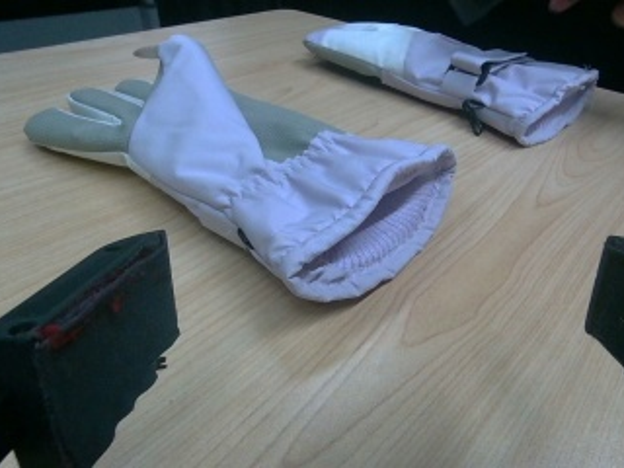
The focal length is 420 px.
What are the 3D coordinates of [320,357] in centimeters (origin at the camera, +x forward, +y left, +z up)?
(15.1, -0.3, -4.4)

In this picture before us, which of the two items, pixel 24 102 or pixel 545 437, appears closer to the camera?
pixel 545 437

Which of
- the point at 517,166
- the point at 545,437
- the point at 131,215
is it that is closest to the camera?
the point at 545,437

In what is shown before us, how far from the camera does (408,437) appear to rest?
0.128 metres

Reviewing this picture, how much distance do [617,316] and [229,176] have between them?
0.493 ft

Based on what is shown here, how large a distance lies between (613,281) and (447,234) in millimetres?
128

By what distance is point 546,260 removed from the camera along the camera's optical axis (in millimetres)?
192

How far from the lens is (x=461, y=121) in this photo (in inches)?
12.34

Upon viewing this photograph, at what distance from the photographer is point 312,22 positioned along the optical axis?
1.824 feet

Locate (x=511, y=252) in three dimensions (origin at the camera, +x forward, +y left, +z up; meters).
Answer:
(0.196, -0.096, -0.009)

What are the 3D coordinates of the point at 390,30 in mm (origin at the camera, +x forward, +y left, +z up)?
(373, -71, 182)

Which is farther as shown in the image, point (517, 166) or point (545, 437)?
point (517, 166)

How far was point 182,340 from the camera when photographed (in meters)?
0.158

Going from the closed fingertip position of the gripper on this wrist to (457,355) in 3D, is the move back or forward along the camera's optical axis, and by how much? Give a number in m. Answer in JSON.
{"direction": "forward", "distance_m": 0.039}

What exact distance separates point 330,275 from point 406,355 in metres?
0.040

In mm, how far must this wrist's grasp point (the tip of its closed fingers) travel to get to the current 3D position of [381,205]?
76

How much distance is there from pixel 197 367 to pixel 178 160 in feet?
0.312

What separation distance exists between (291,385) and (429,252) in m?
0.092

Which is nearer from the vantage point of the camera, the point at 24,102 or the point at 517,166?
the point at 517,166

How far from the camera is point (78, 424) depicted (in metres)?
0.063

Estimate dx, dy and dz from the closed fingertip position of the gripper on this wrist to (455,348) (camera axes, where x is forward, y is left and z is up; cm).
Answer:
(4.1, -3.6, -3.5)

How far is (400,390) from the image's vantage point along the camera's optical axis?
14.1 centimetres

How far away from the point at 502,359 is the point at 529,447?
0.032m

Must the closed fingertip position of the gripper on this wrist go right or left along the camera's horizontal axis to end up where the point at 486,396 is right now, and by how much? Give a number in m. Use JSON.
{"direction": "right", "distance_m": 0.041}

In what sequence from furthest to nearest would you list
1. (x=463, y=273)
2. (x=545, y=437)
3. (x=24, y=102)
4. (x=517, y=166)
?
(x=24, y=102) > (x=517, y=166) > (x=463, y=273) > (x=545, y=437)

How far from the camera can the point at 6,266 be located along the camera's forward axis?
18.9cm

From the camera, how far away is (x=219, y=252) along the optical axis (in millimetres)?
196
